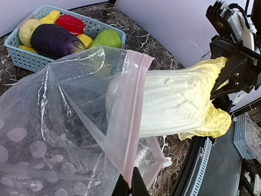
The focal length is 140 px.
Question: Estimate the extra distance from the camera to the light blue slatted plastic basket at (24, 62) compared with the spot at pixel (163, 118).
Answer: That's about 14 cm.

Question: Estimate the extra distance from the camera to the spot at pixel (204, 179) compared with the spot at pixel (209, 66).
Answer: That's about 26 cm.

Question: Estimate the extra distance from the camera to the spot at pixel (204, 43) compared with the spot at pixel (49, 155).
Answer: That's about 35 cm.

Question: Please tell me the depth of the spot at pixel (19, 110) as seen from the camera.
Answer: Around 24 cm.

Question: If I'm looking through this camera, how far away is the spot at pixel (76, 145)?
Answer: Roughly 26 cm from the viewpoint.

